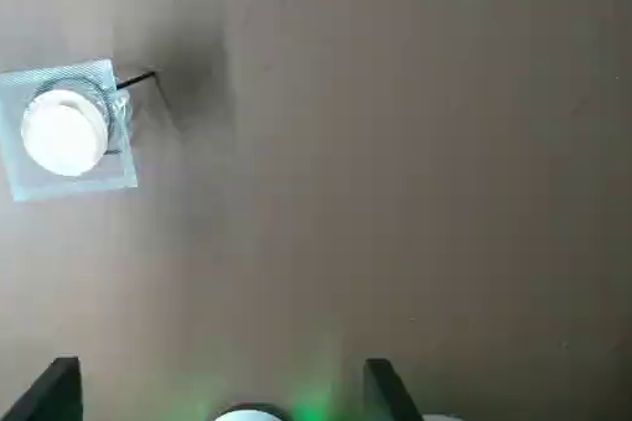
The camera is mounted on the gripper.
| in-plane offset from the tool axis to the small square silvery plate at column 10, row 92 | left 225 millimetres; up 119 millimetres |
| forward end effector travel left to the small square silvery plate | 316 millimetres |
